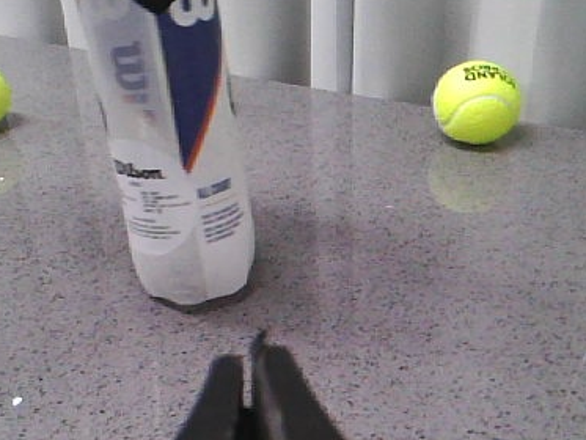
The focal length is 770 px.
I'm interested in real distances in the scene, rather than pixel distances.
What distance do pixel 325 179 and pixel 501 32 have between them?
21.4 cm

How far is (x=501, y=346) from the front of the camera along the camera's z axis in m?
0.42

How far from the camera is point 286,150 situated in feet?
2.14

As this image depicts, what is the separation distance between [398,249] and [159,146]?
189 millimetres

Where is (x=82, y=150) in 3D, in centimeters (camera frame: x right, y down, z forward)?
(-18.3, -6.1, 66.2)

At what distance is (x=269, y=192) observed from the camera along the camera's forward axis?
1.911 feet

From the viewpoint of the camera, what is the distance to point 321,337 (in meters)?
0.43

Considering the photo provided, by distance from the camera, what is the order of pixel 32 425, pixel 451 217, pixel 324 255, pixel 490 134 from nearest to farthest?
pixel 32 425, pixel 324 255, pixel 451 217, pixel 490 134

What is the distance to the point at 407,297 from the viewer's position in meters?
0.46

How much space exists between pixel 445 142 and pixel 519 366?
0.936 ft

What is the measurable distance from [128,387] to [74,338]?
0.182ft

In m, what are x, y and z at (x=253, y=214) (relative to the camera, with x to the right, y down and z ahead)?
(-0.028, -0.004, 0.554)

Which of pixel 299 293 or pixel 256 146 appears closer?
pixel 299 293

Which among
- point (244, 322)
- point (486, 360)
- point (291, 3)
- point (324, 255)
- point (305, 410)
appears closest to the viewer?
point (305, 410)

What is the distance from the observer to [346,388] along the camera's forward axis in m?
0.39

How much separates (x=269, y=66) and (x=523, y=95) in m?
0.27

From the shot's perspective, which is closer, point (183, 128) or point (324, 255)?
point (183, 128)

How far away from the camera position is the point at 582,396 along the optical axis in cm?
38.6

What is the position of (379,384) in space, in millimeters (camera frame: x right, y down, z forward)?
(43, 82, 395)

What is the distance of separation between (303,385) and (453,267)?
39.9cm

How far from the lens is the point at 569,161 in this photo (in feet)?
2.03

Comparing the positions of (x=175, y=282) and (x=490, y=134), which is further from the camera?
(x=490, y=134)

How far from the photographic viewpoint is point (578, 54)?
2.167ft
